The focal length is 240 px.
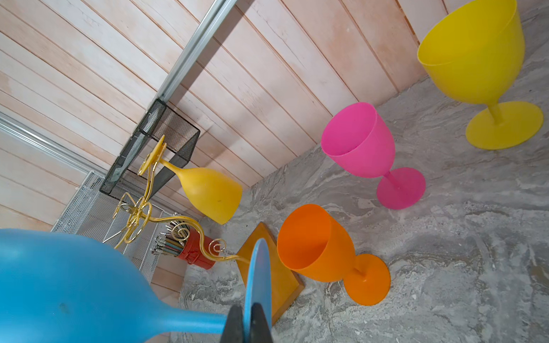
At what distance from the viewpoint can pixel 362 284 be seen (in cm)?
39.0

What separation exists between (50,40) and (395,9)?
2.452 ft

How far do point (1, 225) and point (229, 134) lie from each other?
68.3 cm

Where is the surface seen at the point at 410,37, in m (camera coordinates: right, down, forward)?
(0.254, -0.238, 0.501)

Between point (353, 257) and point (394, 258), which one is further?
point (394, 258)

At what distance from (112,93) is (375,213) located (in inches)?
27.29

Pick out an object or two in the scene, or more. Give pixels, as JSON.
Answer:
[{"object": "yellow wine glass", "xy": [208, 194]}, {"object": "gold wire wine glass rack", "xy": [141, 213]}]

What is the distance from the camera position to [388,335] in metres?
0.34

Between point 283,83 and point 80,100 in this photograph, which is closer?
point 283,83

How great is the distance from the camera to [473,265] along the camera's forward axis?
12.56 inches

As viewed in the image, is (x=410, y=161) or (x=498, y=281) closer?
(x=498, y=281)

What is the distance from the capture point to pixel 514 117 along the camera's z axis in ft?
1.23

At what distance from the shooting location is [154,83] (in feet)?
1.92

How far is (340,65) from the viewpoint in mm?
541

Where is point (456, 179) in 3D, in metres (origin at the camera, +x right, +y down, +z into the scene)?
(0.261, 0.012, 0.384)

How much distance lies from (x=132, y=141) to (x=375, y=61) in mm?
636

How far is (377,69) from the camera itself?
545mm

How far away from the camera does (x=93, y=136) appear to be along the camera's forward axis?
704mm
